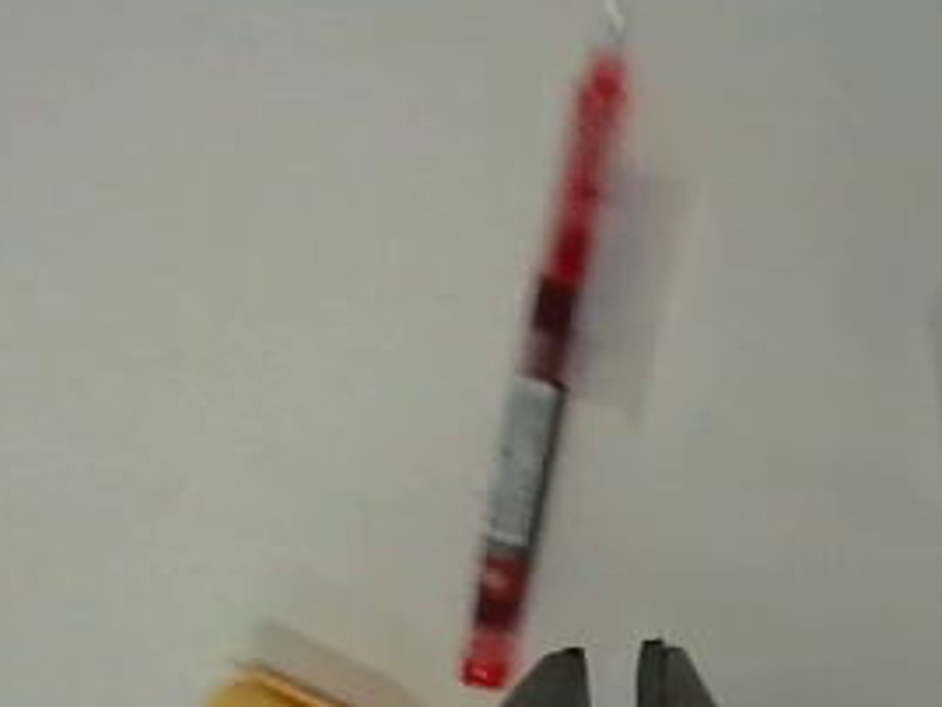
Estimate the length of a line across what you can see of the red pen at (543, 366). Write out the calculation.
Actual size ≈ 12.4 cm
Endpoints: (480, 683), (616, 11)
Size in the image = sqrt((616 - 480)^2 + (683 - 11)^2) = 686 px
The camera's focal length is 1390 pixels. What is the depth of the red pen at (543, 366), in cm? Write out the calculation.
Depth = focal length * actual size / size in the image = 1390 * 12.4 / 686 = 25.1 cm
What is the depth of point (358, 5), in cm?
26.2
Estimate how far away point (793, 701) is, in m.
0.24
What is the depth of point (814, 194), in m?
0.23
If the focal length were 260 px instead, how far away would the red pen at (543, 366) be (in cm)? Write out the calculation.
Depth = focal length * actual size / size in the image = 260 * 12.4 / 686 = 4.7 cm
